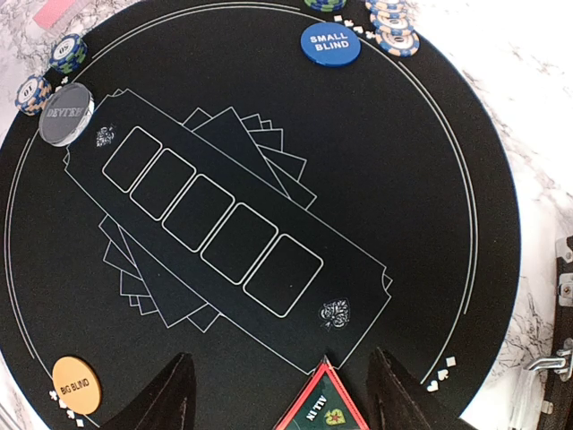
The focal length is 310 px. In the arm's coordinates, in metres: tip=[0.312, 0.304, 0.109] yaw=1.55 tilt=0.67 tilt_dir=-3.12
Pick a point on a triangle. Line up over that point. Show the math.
Triangle: pixel (322, 410)
Where the gripper would land: (286, 326)
Gap right in the picture ~ 0.023 m
Gap up in the picture ~ -0.059 m
Picture right, in the arm's axes = (cos(yaw), sin(yaw)) = (cos(1.55), sin(1.55)) = (0.021, 1.000)
Picture up, in the arm's axes = (-sin(yaw), cos(yaw)) = (-1.000, 0.021)
Move = gap right * picture right + gap up * picture up = 0.023 * (0.021, 1.000) + (-0.059) * (-1.000, 0.021) = (0.059, 0.022) m
Target = tip + move = (0.312, 0.304) + (0.059, 0.022) = (0.371, 0.326) m
Distance to move = sqrt(0.059**2 + 0.022**2) = 0.063 m
Lined up before moving (within 0.02 m)? 0.063 >= 0.02, so no
